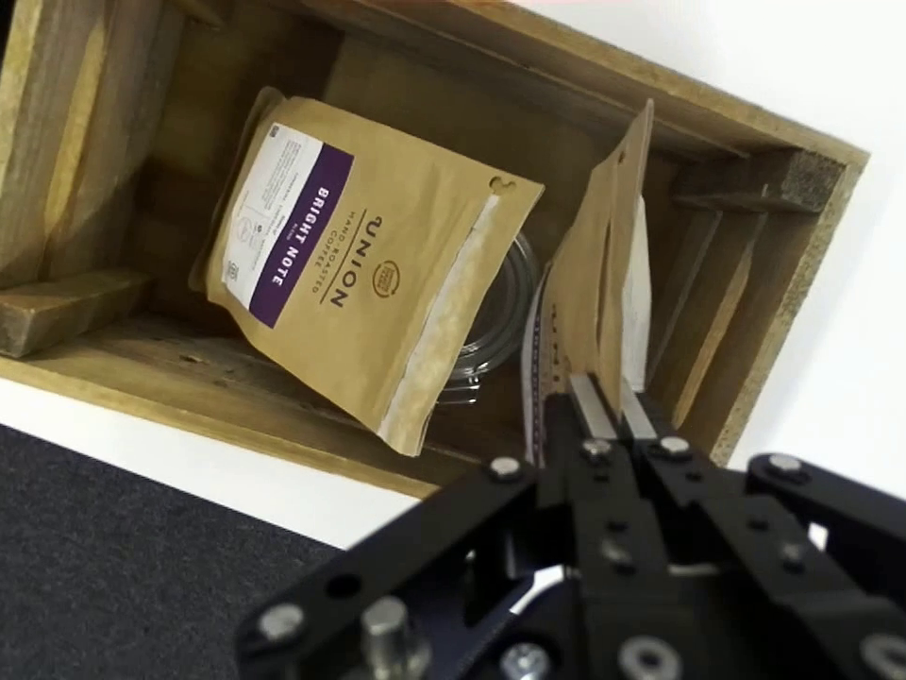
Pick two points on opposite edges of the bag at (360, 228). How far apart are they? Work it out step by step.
Real size ≈ 12.6 cm
Opposite edges: (292, 373), (405, 133)
Apparent size = √((405 - 292)² + (373 - 133)²) = 265 px
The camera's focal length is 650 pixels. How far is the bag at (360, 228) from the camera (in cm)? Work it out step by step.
Depth = focal length · real size / apparent size = 650 · 12.6 / 265 = 30.9 cm
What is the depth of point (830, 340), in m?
0.46
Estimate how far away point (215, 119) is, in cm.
39.1
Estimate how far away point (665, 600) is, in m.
0.08
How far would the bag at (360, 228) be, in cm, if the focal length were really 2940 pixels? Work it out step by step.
Depth = focal length · real size / apparent size = 2940 · 12.6 / 265 = 139.8 cm
